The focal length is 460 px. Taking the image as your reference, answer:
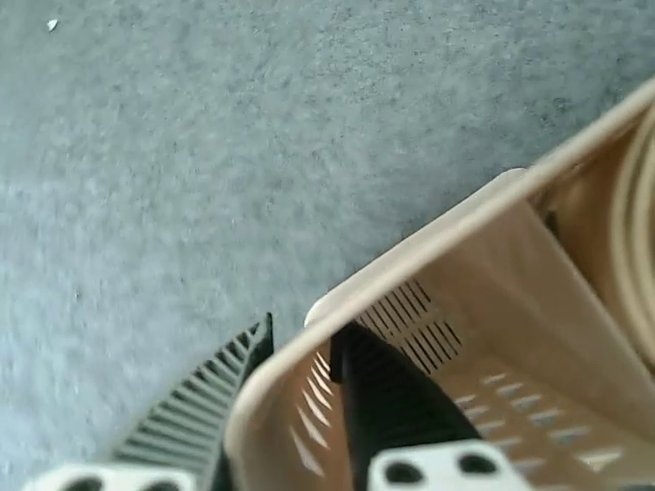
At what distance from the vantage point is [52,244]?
27.7cm

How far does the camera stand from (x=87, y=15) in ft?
0.942

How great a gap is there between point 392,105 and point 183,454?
0.200 meters

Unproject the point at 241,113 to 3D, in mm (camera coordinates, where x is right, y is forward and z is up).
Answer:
(-47, 256, 75)

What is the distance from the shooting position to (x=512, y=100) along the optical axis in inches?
8.87

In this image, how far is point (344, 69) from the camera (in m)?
0.244

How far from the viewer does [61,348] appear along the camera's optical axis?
270 mm

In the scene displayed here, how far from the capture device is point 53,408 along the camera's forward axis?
0.882 ft

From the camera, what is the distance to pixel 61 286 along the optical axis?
273 millimetres

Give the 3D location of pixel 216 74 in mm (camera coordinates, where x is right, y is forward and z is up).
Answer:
(-62, 262, 98)

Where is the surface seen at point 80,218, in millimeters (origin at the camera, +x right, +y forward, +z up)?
(-145, 275, 18)

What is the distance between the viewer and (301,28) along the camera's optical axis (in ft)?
0.830

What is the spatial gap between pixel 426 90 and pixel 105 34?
198 millimetres

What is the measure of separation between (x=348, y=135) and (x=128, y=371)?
178 millimetres

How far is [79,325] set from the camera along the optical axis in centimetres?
26.9

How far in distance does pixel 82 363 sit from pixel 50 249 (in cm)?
7.1

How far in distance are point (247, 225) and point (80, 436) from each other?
154 millimetres

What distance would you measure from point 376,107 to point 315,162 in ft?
0.136
